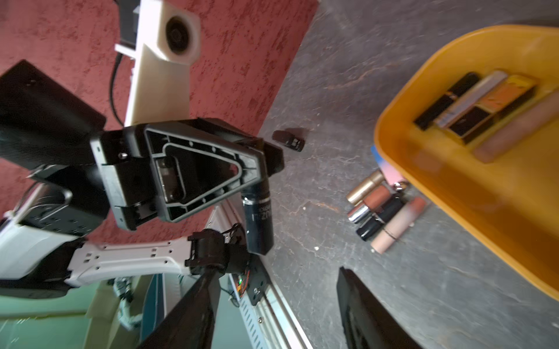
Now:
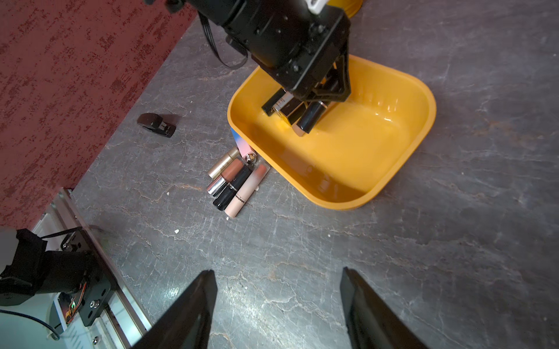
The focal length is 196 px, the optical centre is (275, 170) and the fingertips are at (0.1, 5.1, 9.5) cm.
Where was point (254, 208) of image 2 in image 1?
[409, 248]
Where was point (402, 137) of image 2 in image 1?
out of view
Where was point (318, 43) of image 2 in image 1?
out of view
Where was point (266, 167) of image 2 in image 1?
[425, 201]
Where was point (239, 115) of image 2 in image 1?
[387, 137]
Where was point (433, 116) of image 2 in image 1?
out of view
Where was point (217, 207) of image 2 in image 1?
[361, 236]
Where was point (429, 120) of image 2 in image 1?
out of view
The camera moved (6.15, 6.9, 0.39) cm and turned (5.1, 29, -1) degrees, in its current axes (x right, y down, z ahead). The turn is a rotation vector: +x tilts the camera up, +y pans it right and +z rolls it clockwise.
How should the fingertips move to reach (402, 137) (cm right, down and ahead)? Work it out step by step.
Match in image 1: out of view, so can't triangulate
Estimated depth ≈ 24.9 cm
Right of the camera ≈ 16.2 cm
Down from the camera ≈ -3.9 cm
From the fingertips = (right, down, depth) − fingertips = (16.2, -3.9, 24.9) − (0.1, 5.1, 9.5) = (16.1, -9.0, 15.4) cm
Between the fingers? no
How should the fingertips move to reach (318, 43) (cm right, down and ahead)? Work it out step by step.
Match in image 1: out of view, so can't triangulate
Estimated depth ≈ 15.7 cm
Right of the camera ≈ 3.4 cm
Down from the camera ≈ -9.5 cm
From the fingertips = (right, down, depth) − fingertips = (3.4, -9.5, 15.7) − (0.1, 5.1, 9.5) = (3.3, -14.6, 6.2) cm
Between the fingers? no
